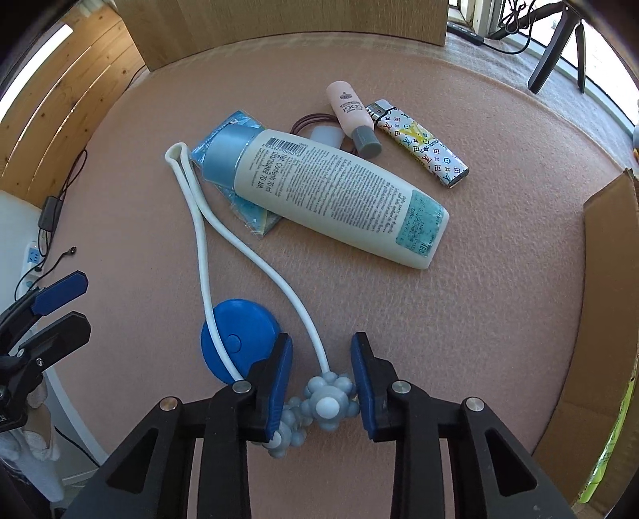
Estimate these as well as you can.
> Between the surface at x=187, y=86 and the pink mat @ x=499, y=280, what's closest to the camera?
the pink mat @ x=499, y=280
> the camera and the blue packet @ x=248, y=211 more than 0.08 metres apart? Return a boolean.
true
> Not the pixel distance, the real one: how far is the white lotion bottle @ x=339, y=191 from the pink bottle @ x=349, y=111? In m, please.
0.066 metres
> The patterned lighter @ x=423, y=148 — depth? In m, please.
0.127 metres
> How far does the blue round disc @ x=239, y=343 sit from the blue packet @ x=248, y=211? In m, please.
0.079 metres
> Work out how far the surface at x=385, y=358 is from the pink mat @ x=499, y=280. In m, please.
0.080 metres
